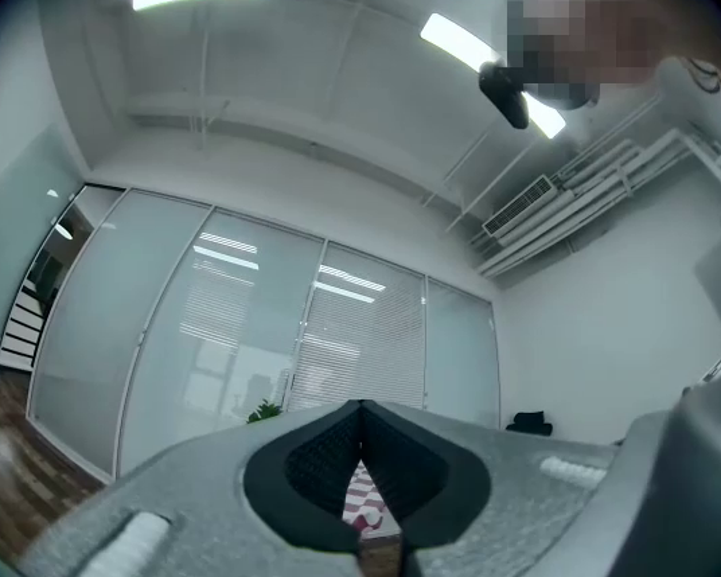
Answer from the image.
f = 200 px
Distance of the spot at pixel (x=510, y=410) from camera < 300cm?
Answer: yes
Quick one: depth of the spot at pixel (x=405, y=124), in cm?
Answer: roughly 180.4cm
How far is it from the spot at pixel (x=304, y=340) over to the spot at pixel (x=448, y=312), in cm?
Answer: roughly 147.4cm
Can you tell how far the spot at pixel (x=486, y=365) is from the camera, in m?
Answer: roughly 1.912m
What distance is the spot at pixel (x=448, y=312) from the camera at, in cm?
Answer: roughly 202.2cm
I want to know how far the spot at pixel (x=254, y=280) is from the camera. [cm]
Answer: roughly 148.2cm
